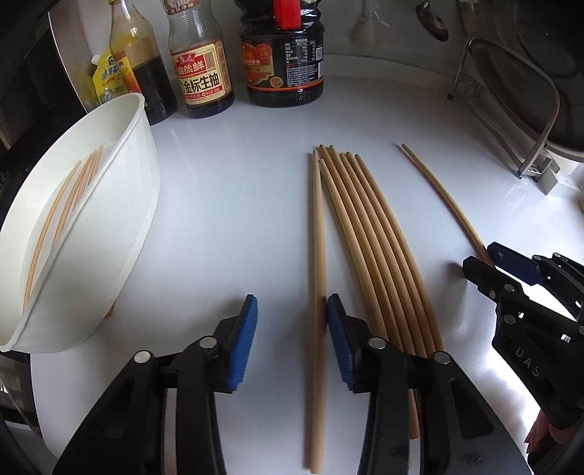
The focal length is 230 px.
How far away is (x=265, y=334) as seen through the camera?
0.399ft

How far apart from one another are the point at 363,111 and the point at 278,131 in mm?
114

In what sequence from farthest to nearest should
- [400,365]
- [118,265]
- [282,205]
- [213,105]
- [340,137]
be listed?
[213,105] > [340,137] > [282,205] > [118,265] > [400,365]

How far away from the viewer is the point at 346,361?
75 mm

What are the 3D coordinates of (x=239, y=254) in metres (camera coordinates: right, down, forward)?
(-0.035, 0.007, 0.147)

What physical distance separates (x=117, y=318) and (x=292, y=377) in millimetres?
135

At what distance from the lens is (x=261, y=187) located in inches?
6.86

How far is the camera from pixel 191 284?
0.14 m

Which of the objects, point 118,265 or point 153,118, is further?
point 153,118

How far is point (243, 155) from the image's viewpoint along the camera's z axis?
19.6cm

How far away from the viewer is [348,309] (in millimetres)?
126

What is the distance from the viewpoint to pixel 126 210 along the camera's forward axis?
113 millimetres

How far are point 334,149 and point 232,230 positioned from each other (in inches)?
4.56

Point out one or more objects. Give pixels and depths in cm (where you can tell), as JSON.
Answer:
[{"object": "metal rack", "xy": [554, 116]}, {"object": "dark jar", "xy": [285, 61], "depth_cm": 18.2}, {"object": "white bowl", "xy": [120, 233], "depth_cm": 11.1}, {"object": "white counter", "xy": [227, 204], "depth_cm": 16.8}]

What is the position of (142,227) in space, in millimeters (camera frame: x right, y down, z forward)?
(-110, -12, 137)

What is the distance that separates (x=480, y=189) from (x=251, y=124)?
0.863 ft

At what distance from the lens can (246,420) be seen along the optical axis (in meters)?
0.10

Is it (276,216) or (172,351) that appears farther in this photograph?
(276,216)
